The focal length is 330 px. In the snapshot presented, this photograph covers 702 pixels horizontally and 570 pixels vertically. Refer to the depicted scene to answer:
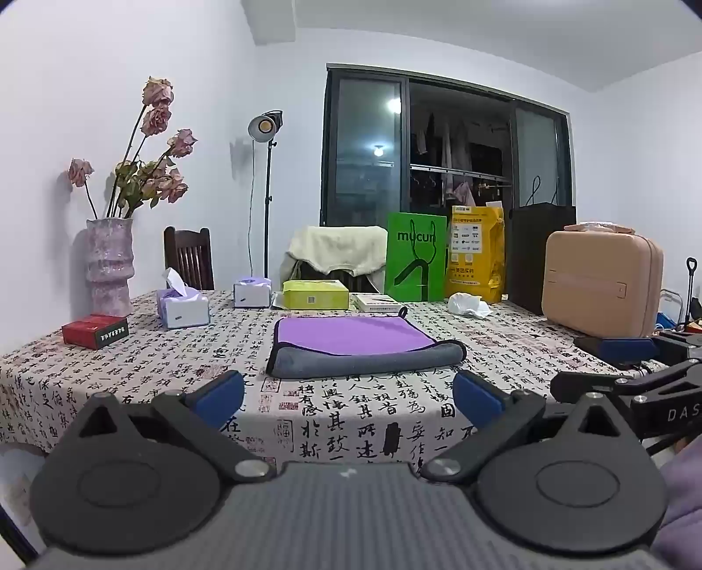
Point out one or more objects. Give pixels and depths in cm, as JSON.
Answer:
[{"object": "yellow-green box", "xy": [316, 295], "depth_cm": 82.9}, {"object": "tan case", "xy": [603, 283], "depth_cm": 52.8}, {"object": "towel stand tissue boxes", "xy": [182, 304], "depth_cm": 60.1}, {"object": "yellow bag", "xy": [475, 254], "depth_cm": 95.9}, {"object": "table", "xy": [131, 373], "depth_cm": 37.7}, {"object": "green bag", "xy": [416, 257], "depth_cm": 96.8}]

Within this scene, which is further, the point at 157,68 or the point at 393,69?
the point at 393,69

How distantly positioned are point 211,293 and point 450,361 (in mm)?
824

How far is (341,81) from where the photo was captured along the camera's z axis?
2.244m

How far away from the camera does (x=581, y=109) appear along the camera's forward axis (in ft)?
7.684

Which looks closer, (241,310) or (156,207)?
(241,310)

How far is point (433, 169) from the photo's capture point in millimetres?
3202

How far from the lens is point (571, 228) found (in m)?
0.656

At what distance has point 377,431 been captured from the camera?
1.101 ft

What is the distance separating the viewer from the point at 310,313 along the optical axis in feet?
2.597

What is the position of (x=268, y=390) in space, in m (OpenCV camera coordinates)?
(-0.100, 0.120, 0.382)

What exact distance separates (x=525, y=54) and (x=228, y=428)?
355.7 cm

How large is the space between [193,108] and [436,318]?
4.457ft

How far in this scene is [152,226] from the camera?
99.3 centimetres

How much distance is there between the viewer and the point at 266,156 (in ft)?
6.603

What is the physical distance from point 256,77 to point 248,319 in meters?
2.255

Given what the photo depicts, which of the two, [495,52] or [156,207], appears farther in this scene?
[495,52]

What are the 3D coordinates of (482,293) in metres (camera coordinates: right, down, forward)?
(0.412, 0.003, 0.960)
